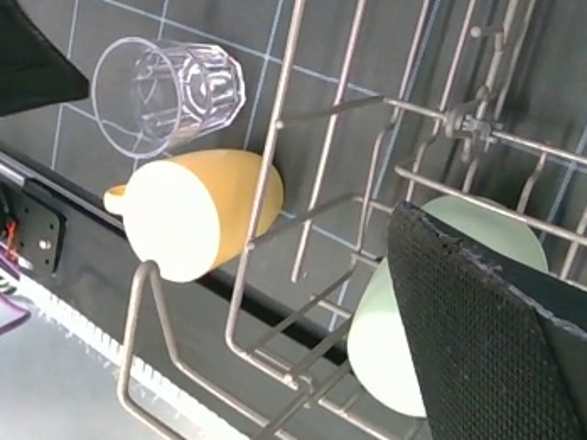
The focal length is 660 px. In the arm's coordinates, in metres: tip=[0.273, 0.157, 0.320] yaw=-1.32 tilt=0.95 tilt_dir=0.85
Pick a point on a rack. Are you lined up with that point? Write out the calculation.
Rack: at (457, 128)
Going straight down, the gripper lands at: (513, 106)
Error right in the image ≈ -0.025 m
Error up in the image ≈ -0.014 m
Image right, in the arm's axes = (cos(yaw), sin(yaw)) = (cos(-1.32), sin(-1.32)) = (0.248, -0.969)
Image up, in the arm's axes = (-sin(yaw), cos(yaw)) = (0.969, 0.248)
Move = error right × image right + error up × image up = -0.025 × (0.248, -0.969) + (-0.014) × (0.969, 0.248) = (-0.020, 0.021) m
Goal = tip + move = (0.273, 0.157) + (-0.020, 0.021) = (0.253, 0.178) m
Length of the move = √((-0.020)² + 0.021²) = 0.029 m
Lined up (within 0.02 m)? 0.029 ≥ 0.02, so no
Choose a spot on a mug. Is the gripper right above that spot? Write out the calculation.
Mug: at (184, 206)
Going straight down, the gripper lands at: (513, 106)
Error right in the image ≈ -0.168 m
Error up in the image ≈ -0.068 m
Image right, in the arm's axes = (cos(yaw), sin(yaw)) = (cos(-1.32), sin(-1.32)) = (0.248, -0.969)
Image up, in the arm's axes = (-sin(yaw), cos(yaw)) = (0.969, 0.248)
Move = error right × image right + error up × image up = -0.168 × (0.248, -0.969) + (-0.068) × (0.969, 0.248) = (-0.108, 0.146) m
Goal = tip + move = (0.273, 0.157) + (-0.108, 0.146) = (0.165, 0.303) m
Length of the move = √((-0.108)² + 0.146²) = 0.182 m
Lined up (within 0.02 m)? 0.182 ≥ 0.02, so no
